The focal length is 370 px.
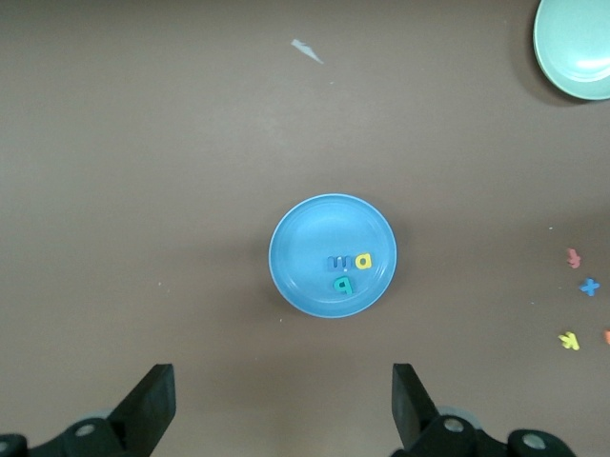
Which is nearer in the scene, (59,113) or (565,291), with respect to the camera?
(59,113)

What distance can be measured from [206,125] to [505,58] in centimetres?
46.3

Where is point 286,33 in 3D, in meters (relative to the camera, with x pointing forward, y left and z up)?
(0.539, 0.032, 0.292)

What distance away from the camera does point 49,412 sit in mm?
631

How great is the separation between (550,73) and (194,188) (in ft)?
1.843

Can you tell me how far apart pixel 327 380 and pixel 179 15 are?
2.029 ft

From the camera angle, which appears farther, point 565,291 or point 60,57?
point 565,291

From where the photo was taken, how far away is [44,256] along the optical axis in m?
0.587

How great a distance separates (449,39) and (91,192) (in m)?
0.593

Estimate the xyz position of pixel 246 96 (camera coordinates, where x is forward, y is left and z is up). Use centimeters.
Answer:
(55.2, 9.2, 20.4)

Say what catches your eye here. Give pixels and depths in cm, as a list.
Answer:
- blue plate [333,255]: 59.1 cm

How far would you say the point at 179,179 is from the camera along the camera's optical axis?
570mm

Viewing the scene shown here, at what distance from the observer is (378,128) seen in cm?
56.4

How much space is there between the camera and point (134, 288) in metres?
0.598

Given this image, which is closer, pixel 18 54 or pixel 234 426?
pixel 18 54

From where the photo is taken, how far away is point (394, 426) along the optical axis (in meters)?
0.648

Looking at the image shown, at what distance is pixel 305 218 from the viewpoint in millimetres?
579

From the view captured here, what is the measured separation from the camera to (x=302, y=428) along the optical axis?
0.646m
